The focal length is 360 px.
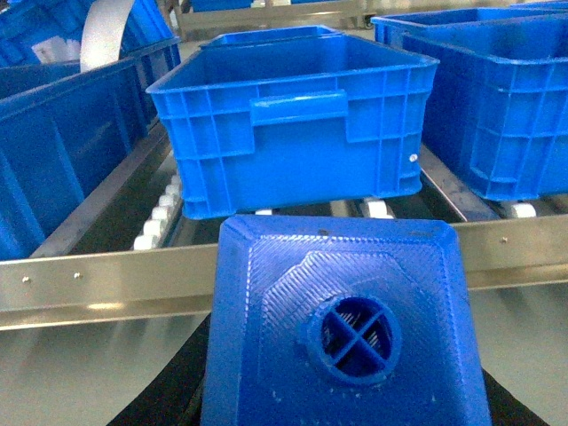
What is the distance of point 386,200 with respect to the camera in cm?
48.8

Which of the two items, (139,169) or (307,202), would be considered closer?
(307,202)

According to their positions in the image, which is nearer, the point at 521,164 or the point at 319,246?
the point at 319,246

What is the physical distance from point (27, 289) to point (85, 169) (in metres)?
0.204

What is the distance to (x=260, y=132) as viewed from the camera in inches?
15.89

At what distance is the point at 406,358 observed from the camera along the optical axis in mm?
62

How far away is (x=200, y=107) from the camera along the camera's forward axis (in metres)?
0.381

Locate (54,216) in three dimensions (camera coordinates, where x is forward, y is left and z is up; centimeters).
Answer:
(45.9, 30.6, 0.8)

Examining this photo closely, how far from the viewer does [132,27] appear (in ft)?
2.651

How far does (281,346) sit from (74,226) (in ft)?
1.573

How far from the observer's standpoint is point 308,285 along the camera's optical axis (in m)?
0.063

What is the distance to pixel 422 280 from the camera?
0.064m

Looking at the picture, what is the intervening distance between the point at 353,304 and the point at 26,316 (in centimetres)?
48.6

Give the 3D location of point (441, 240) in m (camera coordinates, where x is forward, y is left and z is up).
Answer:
(0.067, -0.028, -0.003)

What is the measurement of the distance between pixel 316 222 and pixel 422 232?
0.80 inches

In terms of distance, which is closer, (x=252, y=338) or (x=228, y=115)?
(x=252, y=338)

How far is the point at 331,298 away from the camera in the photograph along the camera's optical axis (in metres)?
0.062

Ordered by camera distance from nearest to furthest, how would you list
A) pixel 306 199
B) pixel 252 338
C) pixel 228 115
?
pixel 252 338, pixel 228 115, pixel 306 199

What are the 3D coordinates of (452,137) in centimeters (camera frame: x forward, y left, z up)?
(49.6, -22.4, 11.9)

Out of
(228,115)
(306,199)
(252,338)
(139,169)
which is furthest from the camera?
(139,169)

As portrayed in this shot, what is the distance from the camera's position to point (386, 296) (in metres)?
0.063

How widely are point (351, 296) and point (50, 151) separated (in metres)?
0.514
